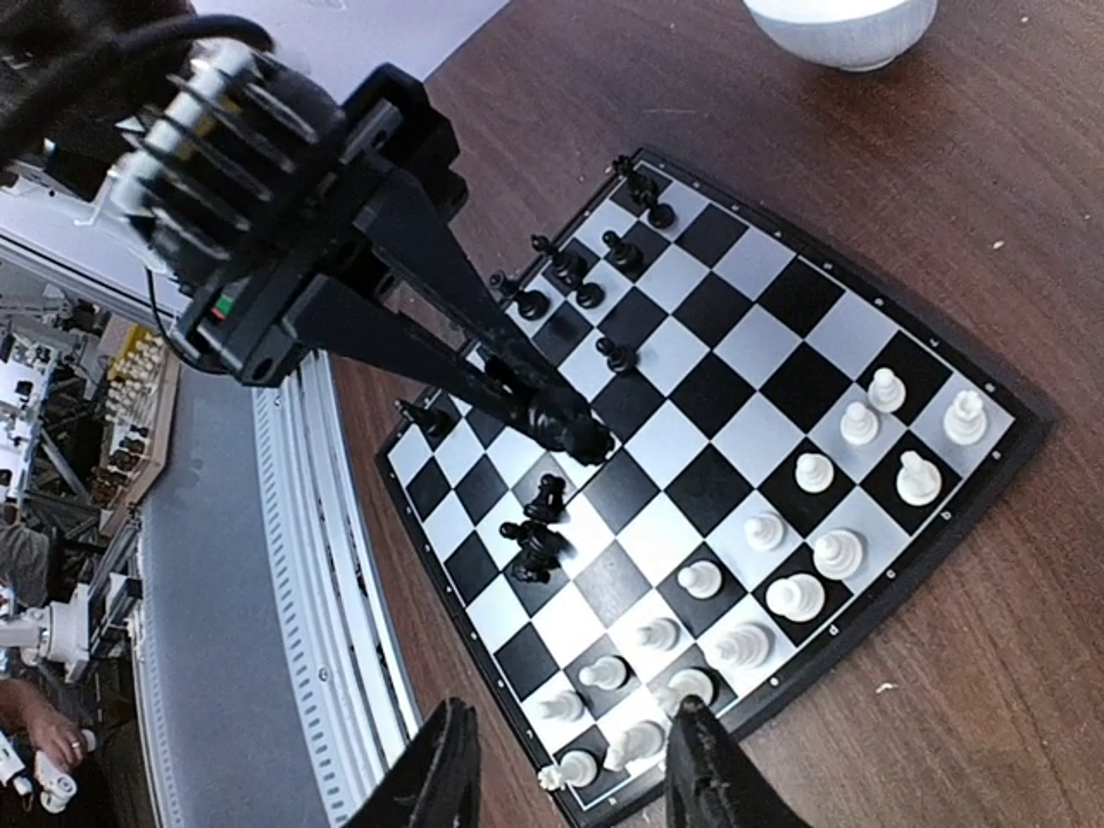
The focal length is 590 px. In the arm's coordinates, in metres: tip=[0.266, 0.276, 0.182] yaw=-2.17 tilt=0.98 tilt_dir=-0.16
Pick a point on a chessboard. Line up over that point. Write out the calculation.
Chessboard: pixel (756, 332)
Spot straight below the gripper: (773, 677)
Offset right in the picture: about 0.014 m, after correcting for the viewing angle (in raw pixels, the point is left of the landing spot)
Offset up in the picture: about 0.154 m
Picture right, in the arm's axes = (cos(yaw), sin(yaw)) = (cos(-2.17), sin(-2.17)) = (-0.564, -0.826)
Picture up, in the arm's axes = (-sin(yaw), cos(yaw)) = (0.826, -0.564)
Move = offset right * picture right + offset up * picture up = 0.014 * (-0.564, -0.826) + 0.154 * (0.826, -0.564) = (0.119, -0.098) m
Goal = tip + move = (0.266, 0.276) + (0.119, -0.098) = (0.385, 0.178) m
Length of the move = sqrt(0.119^2 + (-0.098)^2) = 0.154 m
Lined up before the move (within 0.02 m)? 0.154 >= 0.02, so no
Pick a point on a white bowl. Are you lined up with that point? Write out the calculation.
White bowl: pixel (853, 35)
Spot straight below the gripper: (773, 677)
Offset right in the picture: about 0.115 m
Offset up in the picture: about 0.283 m
Picture right, in the arm's axes = (cos(yaw), sin(yaw)) = (cos(-2.17), sin(-2.17)) = (-0.564, -0.826)
Picture up, in the arm's axes = (-sin(yaw), cos(yaw)) = (0.826, -0.564)
Move = offset right * picture right + offset up * picture up = 0.115 * (-0.564, -0.826) + 0.283 * (0.826, -0.564) = (0.169, -0.255) m
Goal = tip + move = (0.266, 0.276) + (0.169, -0.255) = (0.435, 0.021) m
Length of the move = sqrt(0.169^2 + (-0.255)^2) = 0.306 m
Lined up (within 0.02 m)? 0.306 >= 0.02, so no
